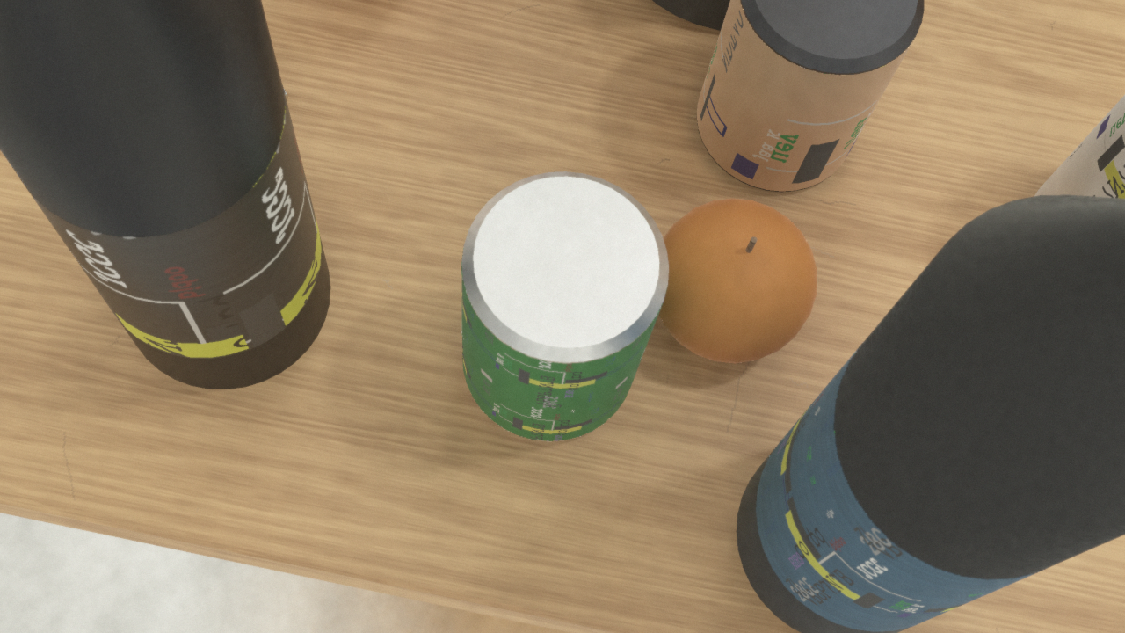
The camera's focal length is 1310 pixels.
Euclidean the can seen at (799,84)–the point at (456,22): 186 mm
the point at (1120,169) distance from viewpoint: 514 mm
closer to viewer the point at (456,22) vs the can seen at (799,84): the can seen at (799,84)
deeper of the point at (742,193) and the point at (770,262): the point at (742,193)
